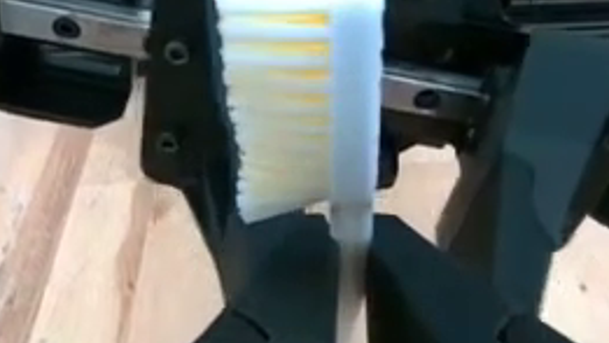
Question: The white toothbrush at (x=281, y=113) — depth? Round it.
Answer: about 10 centimeters

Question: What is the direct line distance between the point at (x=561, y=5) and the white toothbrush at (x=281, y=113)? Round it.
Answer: about 55 centimeters

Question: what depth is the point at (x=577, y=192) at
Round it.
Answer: about 14 centimeters

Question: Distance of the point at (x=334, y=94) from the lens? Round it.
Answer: about 10 centimeters

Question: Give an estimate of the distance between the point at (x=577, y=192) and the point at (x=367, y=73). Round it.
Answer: about 7 centimeters

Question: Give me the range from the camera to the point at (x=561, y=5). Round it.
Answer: about 60 centimeters

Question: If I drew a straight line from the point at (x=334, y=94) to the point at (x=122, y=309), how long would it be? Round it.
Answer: about 31 centimeters

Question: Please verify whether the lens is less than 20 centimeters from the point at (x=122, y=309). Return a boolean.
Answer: false

